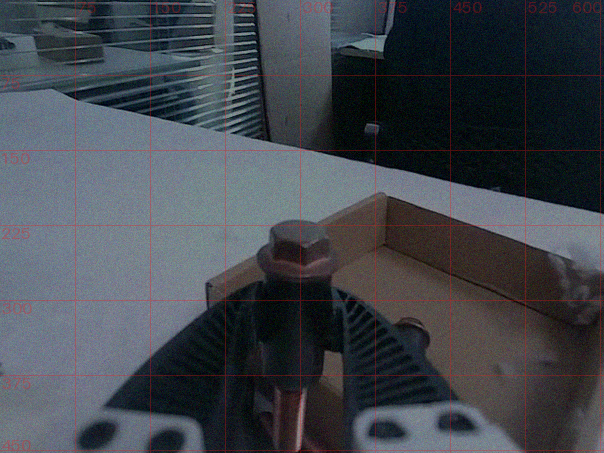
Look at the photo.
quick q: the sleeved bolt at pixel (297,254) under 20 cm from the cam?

yes

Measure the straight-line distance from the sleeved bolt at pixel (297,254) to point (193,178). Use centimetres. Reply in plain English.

Roughly 31.5 cm.

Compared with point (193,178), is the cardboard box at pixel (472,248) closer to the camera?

yes

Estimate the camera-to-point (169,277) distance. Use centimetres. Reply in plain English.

Looks like 27.0 cm.

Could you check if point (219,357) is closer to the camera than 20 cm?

yes

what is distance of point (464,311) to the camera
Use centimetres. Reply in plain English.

Somewhere near 25.0 cm.

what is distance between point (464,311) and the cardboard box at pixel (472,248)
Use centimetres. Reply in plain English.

Straight line: 4.1 cm.

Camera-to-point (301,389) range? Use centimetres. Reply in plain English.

The camera is 12.4 cm from point (301,389).

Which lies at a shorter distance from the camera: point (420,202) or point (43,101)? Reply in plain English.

Point (420,202) is nearer the lens.

